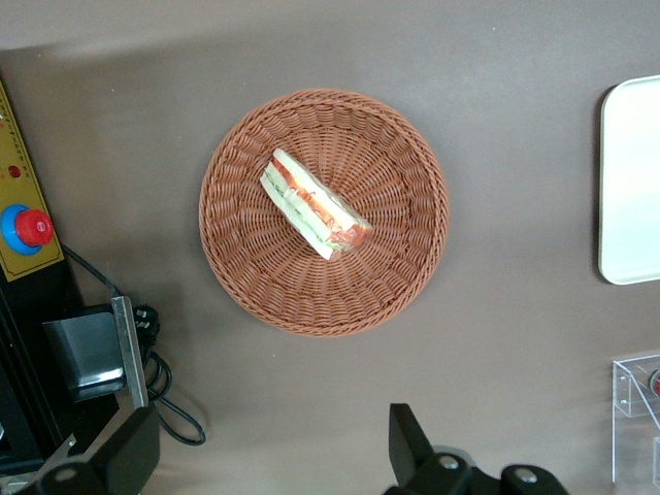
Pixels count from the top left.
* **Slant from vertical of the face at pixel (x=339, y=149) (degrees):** 83 degrees
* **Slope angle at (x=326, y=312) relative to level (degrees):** 56 degrees
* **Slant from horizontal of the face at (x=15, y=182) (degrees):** 87 degrees
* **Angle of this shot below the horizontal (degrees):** 76 degrees
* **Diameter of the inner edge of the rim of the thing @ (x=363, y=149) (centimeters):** 27 centimetres
